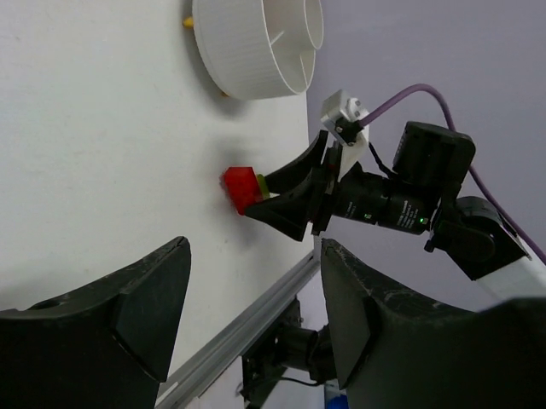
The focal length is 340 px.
Prompt: How much is the distance from pixel x=431, y=233 to pixel x=415, y=49?
a) 44.1 centimetres
b) 27.5 centimetres
c) 70.6 centimetres
d) 113.1 centimetres
Response: a

Prompt: depth of pixel x=300, y=52
a) 71.0 centimetres
b) 18.1 centimetres
c) 35.8 centimetres
d) 9.1 centimetres
Response: c

Prompt: How far away does pixel x=365, y=204 sit from the point where this was shot?
a) 16.6 centimetres
b) 36.2 centimetres
Response: b

Prompt: Could you estimate how far pixel x=158, y=302 is from the camera?
a) 6.9 centimetres
b) 10.6 centimetres
Response: b

